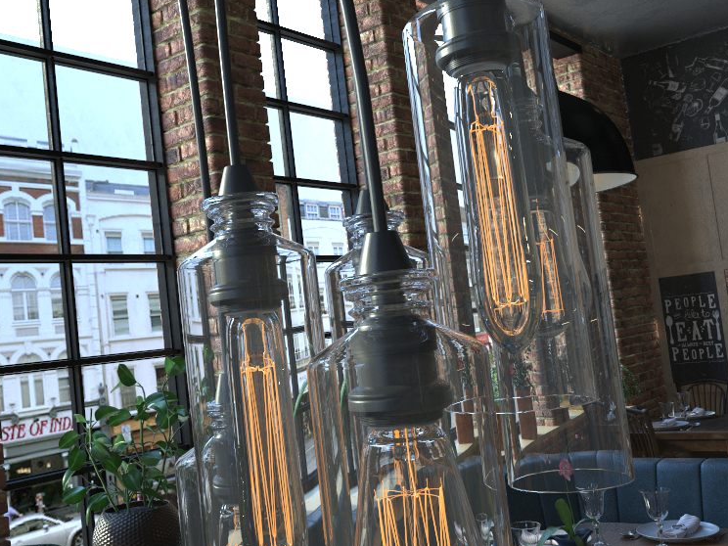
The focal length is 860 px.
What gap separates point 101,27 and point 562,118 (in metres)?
1.62

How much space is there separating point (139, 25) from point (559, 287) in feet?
9.85

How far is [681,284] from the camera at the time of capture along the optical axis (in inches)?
254

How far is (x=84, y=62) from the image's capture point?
2871 millimetres

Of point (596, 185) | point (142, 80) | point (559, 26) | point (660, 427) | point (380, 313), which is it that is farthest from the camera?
point (559, 26)

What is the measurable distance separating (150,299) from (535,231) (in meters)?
2.71

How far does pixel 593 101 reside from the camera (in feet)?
20.0

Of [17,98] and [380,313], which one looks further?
[17,98]

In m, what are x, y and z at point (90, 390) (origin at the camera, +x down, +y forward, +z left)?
(0.39, 2.76, 0.90)

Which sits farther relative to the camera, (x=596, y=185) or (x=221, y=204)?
(x=596, y=185)

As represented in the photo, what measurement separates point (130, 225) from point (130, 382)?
583 millimetres

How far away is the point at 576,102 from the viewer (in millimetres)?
2610

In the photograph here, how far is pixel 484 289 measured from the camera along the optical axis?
1.45ft

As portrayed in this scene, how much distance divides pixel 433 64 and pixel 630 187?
251 inches

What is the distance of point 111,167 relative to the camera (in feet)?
9.67

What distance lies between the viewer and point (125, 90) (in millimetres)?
3048

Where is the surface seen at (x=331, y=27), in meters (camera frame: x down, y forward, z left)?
(-1.18, 4.16, 0.16)

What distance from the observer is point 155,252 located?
10.0ft

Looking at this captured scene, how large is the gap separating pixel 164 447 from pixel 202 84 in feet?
4.13

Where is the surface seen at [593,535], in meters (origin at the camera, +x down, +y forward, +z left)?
(0.96, 3.27, -0.84)

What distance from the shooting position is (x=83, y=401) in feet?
8.86

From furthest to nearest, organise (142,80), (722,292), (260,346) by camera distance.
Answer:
(722,292), (142,80), (260,346)
